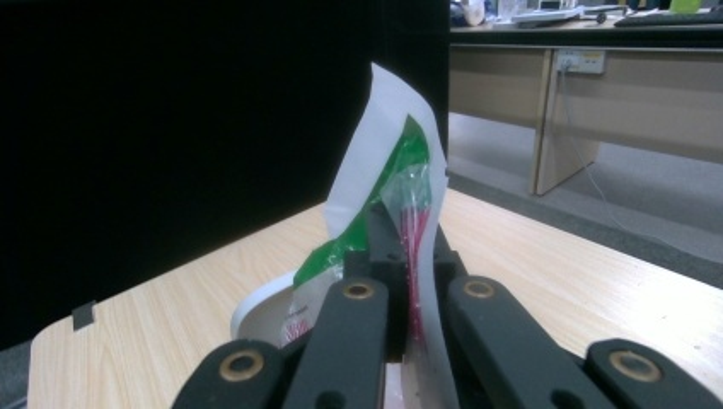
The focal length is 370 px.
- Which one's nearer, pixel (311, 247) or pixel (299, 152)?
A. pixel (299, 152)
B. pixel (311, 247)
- B
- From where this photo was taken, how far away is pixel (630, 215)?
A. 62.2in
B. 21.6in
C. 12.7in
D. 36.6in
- A
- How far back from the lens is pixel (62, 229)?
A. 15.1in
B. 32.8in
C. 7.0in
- B
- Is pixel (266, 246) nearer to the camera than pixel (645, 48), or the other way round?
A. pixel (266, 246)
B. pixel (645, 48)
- A
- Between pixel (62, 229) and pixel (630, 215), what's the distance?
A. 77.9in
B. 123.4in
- A
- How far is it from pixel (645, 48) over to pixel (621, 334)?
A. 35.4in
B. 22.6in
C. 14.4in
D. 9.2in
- A
